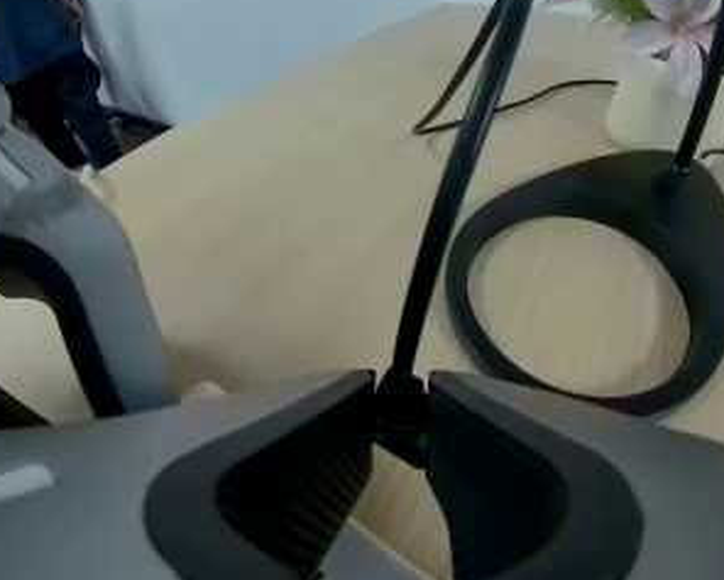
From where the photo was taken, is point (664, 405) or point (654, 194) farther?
point (654, 194)

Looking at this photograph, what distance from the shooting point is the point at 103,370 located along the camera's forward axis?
0.090m

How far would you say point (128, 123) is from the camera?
7.031 feet

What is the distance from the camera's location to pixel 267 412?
0.284 feet

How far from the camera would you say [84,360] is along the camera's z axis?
0.300 ft

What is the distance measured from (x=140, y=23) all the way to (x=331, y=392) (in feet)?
6.788

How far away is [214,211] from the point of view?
0.258 metres

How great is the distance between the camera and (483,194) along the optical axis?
0.760 feet

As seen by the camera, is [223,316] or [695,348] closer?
[695,348]

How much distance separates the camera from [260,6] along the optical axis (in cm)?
91.5

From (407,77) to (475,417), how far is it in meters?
0.396

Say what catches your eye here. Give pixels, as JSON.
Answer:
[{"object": "person", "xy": [18, 40]}]

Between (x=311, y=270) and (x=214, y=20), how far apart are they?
4.531 ft

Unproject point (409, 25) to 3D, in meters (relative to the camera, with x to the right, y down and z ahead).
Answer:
(0.077, -0.450, 0.521)

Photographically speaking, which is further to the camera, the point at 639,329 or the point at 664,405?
the point at 639,329

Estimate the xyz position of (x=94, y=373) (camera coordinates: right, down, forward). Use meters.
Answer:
(-0.071, 0.025, 0.092)

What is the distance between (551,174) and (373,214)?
12.0 cm

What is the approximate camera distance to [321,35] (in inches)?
34.87
